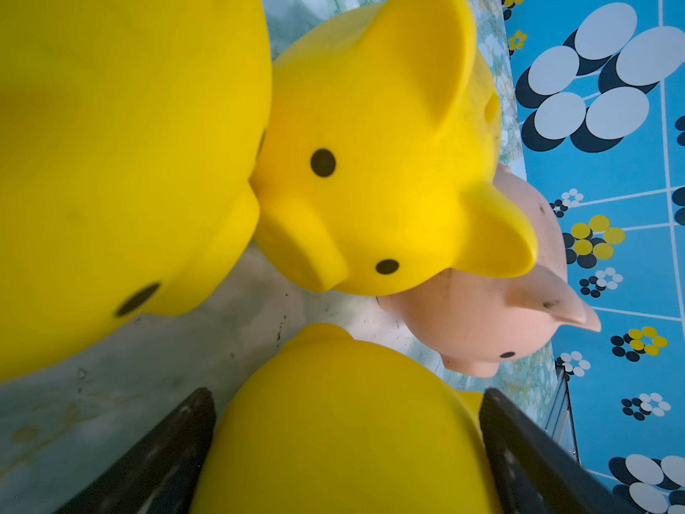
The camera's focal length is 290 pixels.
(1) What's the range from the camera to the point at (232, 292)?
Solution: 11.8 centimetres
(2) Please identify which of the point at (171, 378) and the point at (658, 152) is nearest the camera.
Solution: the point at (171, 378)
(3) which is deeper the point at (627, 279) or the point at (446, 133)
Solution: the point at (627, 279)
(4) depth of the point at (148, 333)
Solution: 9.8 centimetres
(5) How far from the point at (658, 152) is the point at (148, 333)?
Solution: 68.9 centimetres
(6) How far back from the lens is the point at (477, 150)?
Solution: 8.5 centimetres
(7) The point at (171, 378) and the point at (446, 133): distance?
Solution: 11.7 centimetres
